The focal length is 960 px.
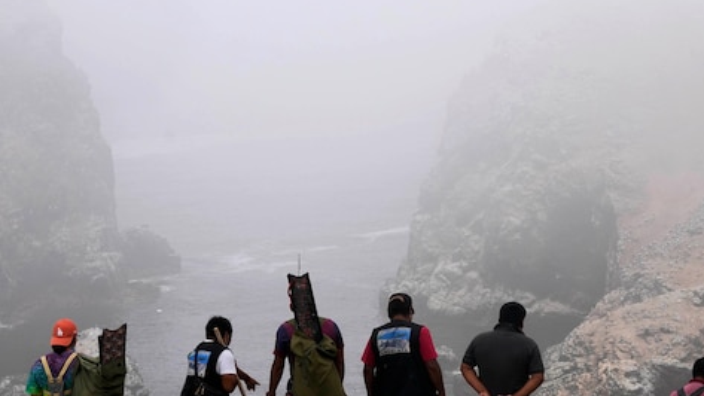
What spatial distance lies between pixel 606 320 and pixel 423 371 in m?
49.6

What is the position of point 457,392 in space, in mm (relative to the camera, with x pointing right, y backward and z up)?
(6575, -59150, -12096)

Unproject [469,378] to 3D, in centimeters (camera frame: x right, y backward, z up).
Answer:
(163, -1317, -251)

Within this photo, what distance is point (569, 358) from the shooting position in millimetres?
57921

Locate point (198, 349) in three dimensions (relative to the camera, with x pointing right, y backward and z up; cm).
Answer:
(-222, -1412, -220)

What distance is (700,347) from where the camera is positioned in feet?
180

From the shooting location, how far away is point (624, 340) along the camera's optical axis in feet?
185

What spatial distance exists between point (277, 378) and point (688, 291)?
5171cm

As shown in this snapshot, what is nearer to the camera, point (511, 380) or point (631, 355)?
point (511, 380)

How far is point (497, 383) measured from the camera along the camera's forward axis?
1313cm

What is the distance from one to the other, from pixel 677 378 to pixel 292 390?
43.6 meters

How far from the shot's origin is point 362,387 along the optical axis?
6376 centimetres

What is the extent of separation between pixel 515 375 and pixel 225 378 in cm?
419

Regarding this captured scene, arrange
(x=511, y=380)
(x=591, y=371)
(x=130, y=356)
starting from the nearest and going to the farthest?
(x=511, y=380)
(x=591, y=371)
(x=130, y=356)

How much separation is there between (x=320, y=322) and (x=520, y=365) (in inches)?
122

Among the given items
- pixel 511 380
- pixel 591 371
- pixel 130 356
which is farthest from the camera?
pixel 130 356

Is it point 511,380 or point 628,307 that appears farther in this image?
point 628,307

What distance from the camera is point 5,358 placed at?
77753 mm

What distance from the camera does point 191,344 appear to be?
7887 cm

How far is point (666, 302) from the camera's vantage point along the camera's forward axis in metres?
60.4

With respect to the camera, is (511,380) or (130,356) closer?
(511,380)

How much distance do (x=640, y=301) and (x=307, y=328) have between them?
179ft

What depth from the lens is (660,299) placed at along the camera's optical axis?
6129 centimetres
